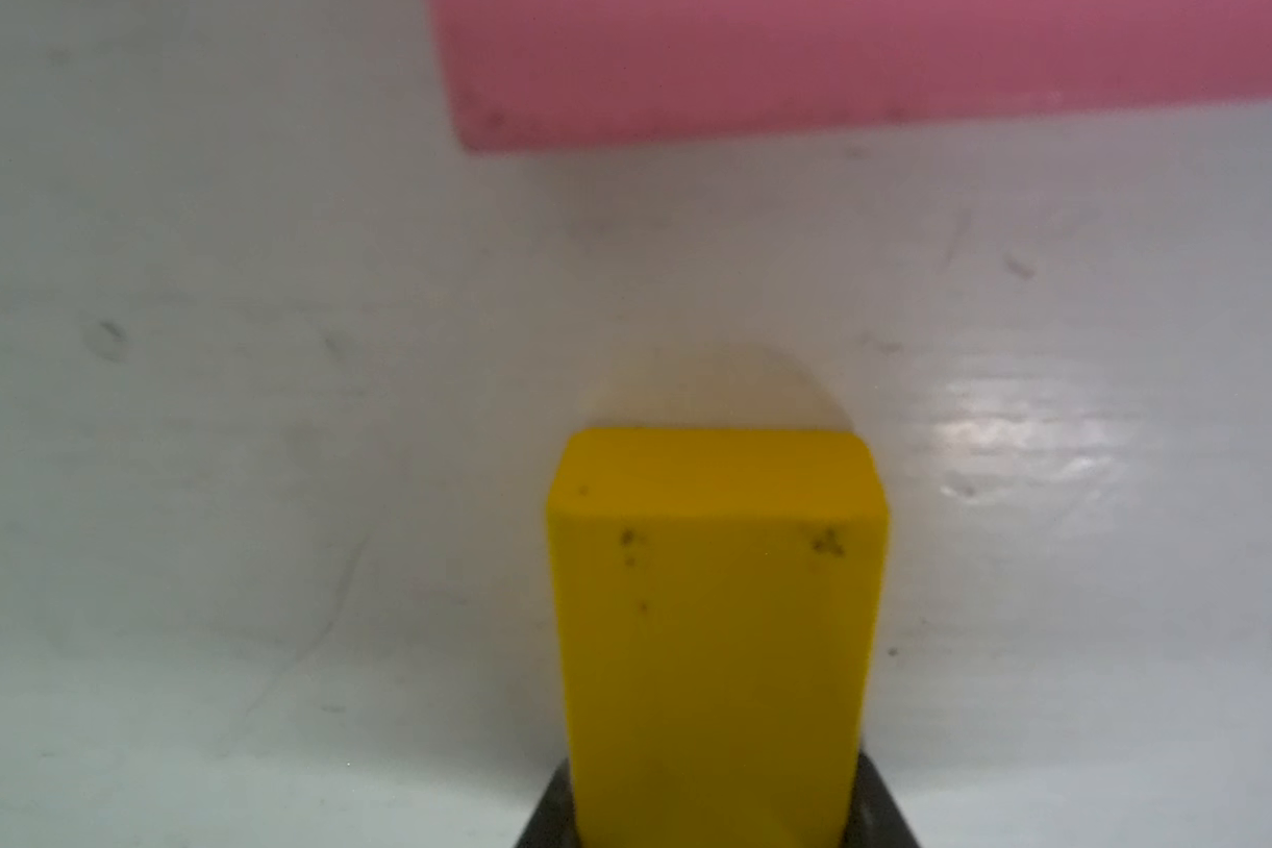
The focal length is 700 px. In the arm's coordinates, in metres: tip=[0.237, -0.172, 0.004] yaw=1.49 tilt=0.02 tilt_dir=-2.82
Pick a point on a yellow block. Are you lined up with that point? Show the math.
Yellow block: pixel (716, 621)
Where the gripper would land: (722, 787)
Offset right in the picture ≈ 0.000 m
Offset up in the picture ≈ 0.042 m
Picture right, in the arm's axes = (cos(yaw), sin(yaw)) = (cos(1.49), sin(1.49)) = (0.081, 0.997)
Picture up, in the arm's axes = (-sin(yaw), cos(yaw)) = (-0.997, 0.081)
Move = offset right * picture right + offset up * picture up = 0.000 * (0.081, 0.997) + 0.042 * (-0.997, 0.081) = (-0.042, 0.003) m
Target = tip + move = (0.237, -0.172) + (-0.042, 0.003) = (0.195, -0.169) m
Length of the move = sqrt((-0.042)^2 + 0.003^2) = 0.042 m
Lined up (within 0.02 m)? 0.042 >= 0.02, so no
